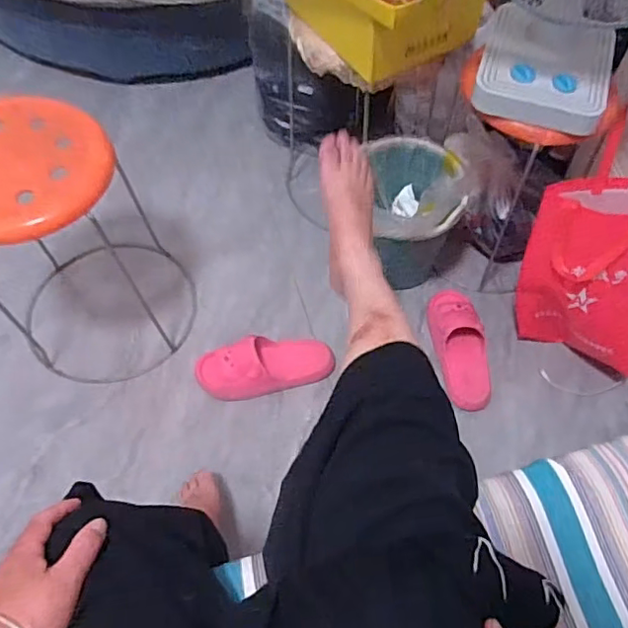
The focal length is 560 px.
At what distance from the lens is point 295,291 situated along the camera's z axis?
1.292 m

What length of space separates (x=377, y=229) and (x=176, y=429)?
54.8 centimetres

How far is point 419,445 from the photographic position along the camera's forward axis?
493 mm

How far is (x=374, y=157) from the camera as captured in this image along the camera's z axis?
1155 mm

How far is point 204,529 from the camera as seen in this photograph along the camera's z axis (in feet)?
1.766

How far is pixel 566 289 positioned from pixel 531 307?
0.418ft

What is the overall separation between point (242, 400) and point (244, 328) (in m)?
0.187

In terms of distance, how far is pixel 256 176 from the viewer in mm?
1496

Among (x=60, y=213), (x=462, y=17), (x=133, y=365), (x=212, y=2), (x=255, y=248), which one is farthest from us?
(x=212, y=2)

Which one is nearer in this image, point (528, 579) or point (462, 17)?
point (528, 579)

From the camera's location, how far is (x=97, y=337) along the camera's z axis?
4.031ft

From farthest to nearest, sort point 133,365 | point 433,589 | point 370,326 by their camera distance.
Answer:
point 133,365, point 370,326, point 433,589

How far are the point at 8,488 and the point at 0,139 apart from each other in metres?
0.614

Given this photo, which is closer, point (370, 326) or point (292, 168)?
point (370, 326)

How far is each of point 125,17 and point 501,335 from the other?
4.224ft

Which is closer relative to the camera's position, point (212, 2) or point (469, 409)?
point (469, 409)

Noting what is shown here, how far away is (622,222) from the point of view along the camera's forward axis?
937 mm

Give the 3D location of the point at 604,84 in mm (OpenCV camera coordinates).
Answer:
(502, -392, 953)

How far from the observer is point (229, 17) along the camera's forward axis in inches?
64.12

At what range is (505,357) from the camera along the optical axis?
45.84 inches

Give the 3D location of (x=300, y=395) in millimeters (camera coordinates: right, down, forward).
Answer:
(-24, 168, 1134)

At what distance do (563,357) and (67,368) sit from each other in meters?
1.029

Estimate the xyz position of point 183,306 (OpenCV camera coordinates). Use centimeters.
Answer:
(-28.1, -1.1, 126.7)
